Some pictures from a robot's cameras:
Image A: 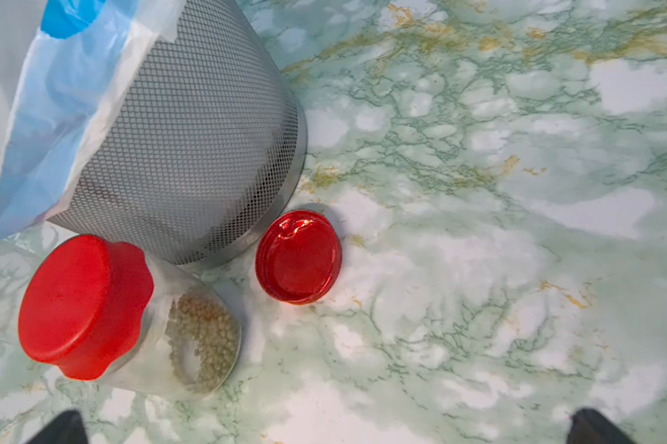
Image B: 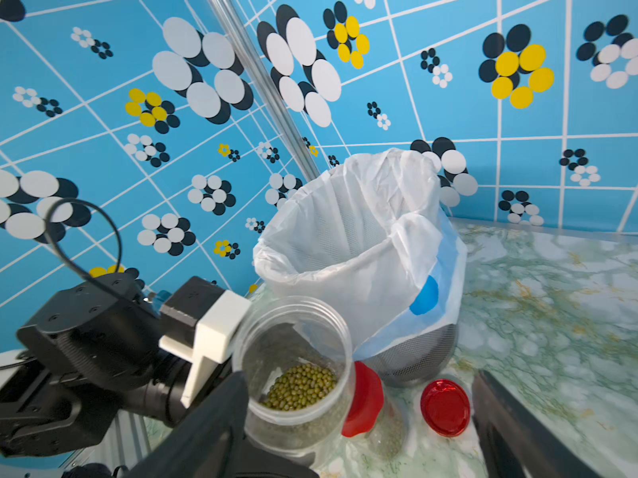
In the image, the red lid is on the right.
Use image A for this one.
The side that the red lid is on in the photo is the left.
